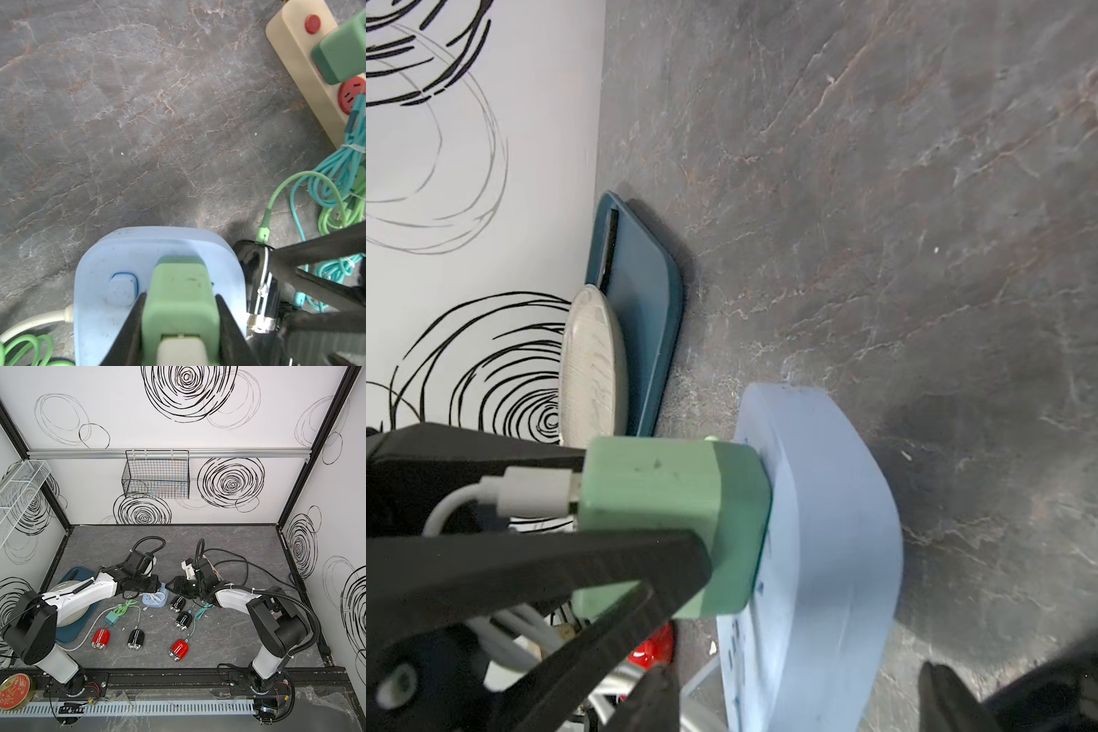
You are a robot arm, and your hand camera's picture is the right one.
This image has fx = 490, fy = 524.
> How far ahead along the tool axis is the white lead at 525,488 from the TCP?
3.4 cm from the fingertips.
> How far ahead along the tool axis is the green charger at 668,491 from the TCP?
3.2 cm from the fingertips.
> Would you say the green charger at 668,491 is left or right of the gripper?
The green charger at 668,491? left.
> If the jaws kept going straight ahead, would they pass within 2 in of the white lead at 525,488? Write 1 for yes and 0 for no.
0
